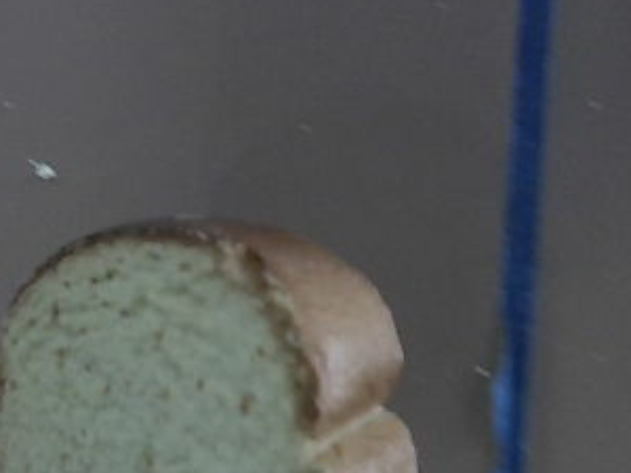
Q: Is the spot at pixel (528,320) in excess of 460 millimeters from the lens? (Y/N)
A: N
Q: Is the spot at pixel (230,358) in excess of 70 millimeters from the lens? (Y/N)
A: Y
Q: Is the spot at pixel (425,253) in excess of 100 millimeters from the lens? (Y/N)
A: Y
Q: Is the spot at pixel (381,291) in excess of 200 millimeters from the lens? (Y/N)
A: Y
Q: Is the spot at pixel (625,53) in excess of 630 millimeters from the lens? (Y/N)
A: N
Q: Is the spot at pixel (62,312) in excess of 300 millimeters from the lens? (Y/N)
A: N
